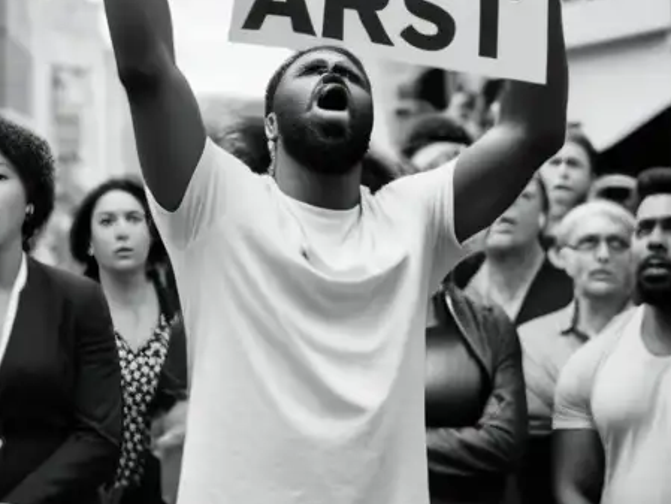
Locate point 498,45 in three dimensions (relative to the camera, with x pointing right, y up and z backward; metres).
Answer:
(0.37, 0.47, -4.10)

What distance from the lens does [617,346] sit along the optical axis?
18.6 feet

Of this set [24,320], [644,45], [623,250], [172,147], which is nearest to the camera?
[172,147]

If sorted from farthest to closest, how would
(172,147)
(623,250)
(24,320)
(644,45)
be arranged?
1. (644,45)
2. (623,250)
3. (24,320)
4. (172,147)

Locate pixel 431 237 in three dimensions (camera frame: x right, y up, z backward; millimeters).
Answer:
(205, 32, -3866)

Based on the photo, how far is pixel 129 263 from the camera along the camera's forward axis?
22.9ft

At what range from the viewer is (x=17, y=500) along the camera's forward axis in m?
5.08

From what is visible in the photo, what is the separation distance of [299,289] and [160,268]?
12.1ft

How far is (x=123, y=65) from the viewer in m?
3.52

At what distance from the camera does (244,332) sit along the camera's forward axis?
3.65m

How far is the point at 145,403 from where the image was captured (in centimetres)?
666

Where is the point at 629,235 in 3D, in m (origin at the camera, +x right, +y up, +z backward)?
(1.10, 0.06, -6.71)

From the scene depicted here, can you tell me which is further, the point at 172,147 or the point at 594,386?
the point at 594,386

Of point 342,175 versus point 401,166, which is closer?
point 342,175

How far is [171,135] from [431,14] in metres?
0.87

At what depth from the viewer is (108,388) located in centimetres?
532

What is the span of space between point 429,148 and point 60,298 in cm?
241

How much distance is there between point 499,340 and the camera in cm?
581

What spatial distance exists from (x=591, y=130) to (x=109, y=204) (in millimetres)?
14055

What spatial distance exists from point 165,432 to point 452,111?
27.2 feet

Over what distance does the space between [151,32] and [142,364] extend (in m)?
3.37

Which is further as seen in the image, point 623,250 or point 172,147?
point 623,250

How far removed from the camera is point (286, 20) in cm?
402
